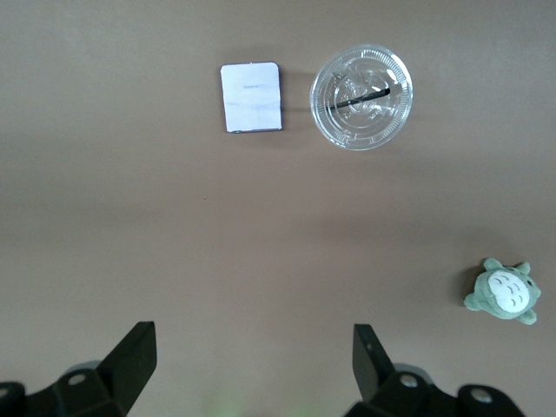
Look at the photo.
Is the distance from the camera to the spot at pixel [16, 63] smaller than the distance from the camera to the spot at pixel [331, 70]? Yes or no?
No

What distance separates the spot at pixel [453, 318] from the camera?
584 mm

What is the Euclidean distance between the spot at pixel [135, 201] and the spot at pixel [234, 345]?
300 mm

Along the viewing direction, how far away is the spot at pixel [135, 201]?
500 mm

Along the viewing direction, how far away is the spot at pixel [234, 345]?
591 mm

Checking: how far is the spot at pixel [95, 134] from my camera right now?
467 mm

